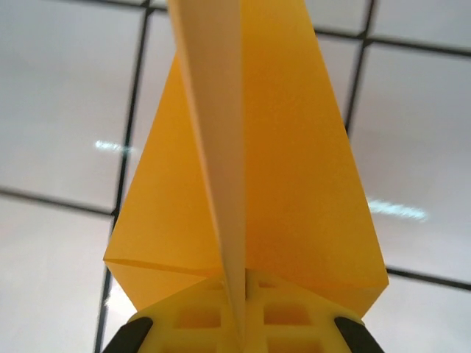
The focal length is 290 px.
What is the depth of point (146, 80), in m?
0.136
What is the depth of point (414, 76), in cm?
12.6
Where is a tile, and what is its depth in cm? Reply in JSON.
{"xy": [411, 143], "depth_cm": 12.8}
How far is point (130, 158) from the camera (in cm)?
14.0
